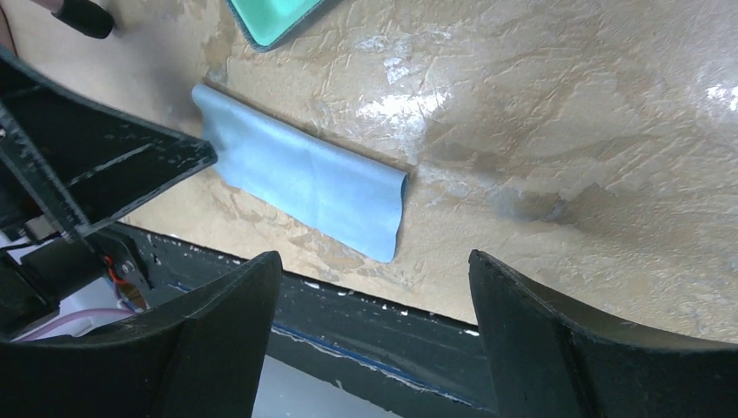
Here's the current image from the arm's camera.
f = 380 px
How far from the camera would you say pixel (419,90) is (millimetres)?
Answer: Approx. 158mm
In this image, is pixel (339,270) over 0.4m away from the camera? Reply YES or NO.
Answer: NO
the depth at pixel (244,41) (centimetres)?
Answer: Approx. 19.1cm
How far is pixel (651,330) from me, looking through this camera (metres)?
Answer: Approx. 0.076m
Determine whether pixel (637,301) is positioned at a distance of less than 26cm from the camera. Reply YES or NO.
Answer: YES
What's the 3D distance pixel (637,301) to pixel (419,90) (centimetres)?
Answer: Approx. 12.8cm
